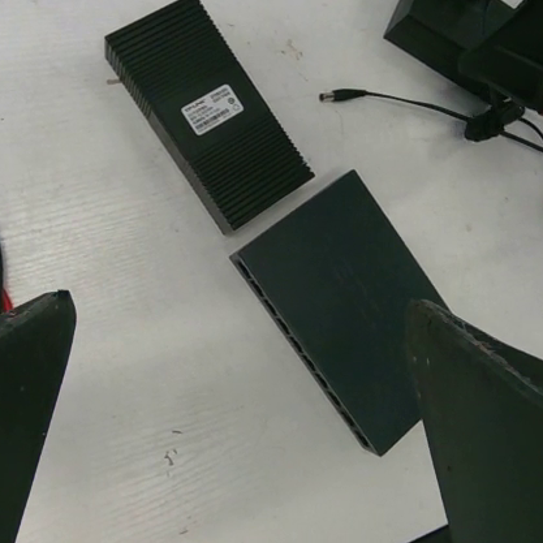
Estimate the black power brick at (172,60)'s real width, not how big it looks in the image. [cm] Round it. 7 centimetres
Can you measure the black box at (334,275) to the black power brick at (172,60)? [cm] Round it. 17 centimetres
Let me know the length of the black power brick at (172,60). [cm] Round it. 14 centimetres
